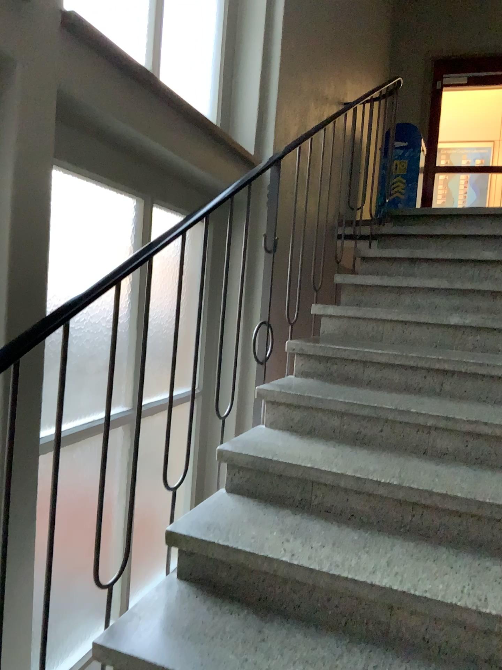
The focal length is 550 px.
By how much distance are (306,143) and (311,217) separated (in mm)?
385

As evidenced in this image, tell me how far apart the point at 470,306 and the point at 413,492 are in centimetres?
123

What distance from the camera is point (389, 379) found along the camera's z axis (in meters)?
2.26

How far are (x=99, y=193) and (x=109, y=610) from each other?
53.9 inches

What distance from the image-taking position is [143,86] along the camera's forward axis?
68.5 inches

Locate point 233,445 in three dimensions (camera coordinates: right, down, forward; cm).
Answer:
(-6, 41, 194)

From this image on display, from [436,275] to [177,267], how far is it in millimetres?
1680

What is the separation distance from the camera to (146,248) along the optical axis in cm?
143

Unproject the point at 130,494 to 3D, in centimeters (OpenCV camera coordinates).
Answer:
(-33, 46, 152)

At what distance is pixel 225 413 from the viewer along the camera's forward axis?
2018 mm

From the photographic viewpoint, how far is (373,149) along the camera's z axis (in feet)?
11.9

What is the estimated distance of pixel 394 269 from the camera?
302 centimetres

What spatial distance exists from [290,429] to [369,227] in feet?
5.51

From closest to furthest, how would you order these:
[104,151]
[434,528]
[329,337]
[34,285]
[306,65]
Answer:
[34,285], [434,528], [104,151], [329,337], [306,65]

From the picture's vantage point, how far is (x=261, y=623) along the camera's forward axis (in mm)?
1442

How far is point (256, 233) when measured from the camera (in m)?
2.78

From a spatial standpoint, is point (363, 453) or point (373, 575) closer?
point (373, 575)

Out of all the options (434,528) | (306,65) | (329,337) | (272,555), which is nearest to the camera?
(272,555)

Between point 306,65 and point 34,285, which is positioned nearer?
point 34,285

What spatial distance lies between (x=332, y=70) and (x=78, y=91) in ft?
10.7

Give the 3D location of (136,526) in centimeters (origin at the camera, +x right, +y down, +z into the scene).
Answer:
(-45, 78, 217)

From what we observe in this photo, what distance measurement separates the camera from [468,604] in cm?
132

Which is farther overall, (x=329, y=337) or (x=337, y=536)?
(x=329, y=337)
